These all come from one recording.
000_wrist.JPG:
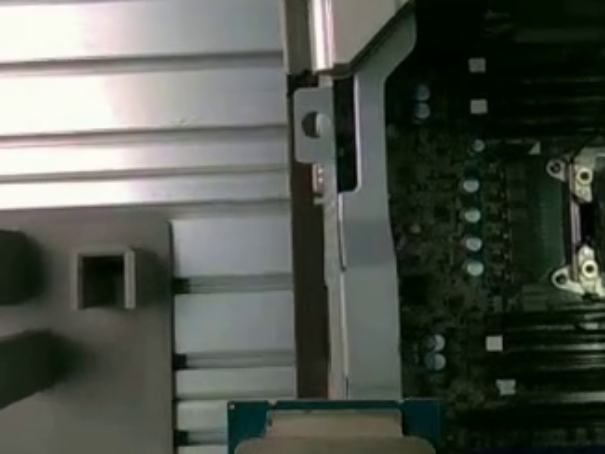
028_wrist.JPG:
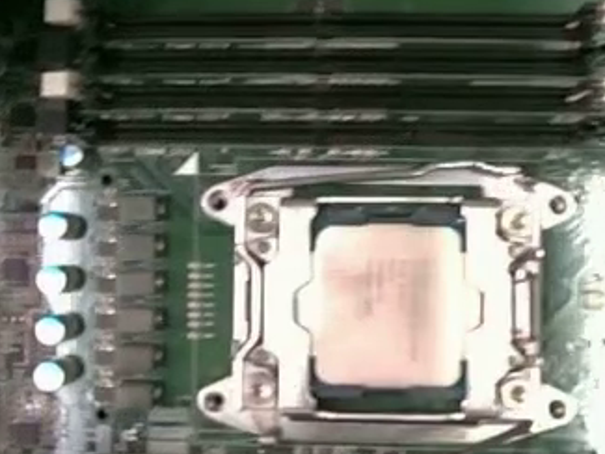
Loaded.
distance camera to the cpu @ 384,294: 198 mm.
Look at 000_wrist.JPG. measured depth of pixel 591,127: 374 mm.
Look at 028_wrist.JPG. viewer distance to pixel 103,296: 206 mm.
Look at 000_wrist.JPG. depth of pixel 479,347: 367 mm.
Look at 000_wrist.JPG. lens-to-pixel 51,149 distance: 393 mm.
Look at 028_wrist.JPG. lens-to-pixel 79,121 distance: 199 mm.
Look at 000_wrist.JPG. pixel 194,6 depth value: 397 mm.
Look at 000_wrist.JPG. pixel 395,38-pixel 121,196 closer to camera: Pixel 395,38.
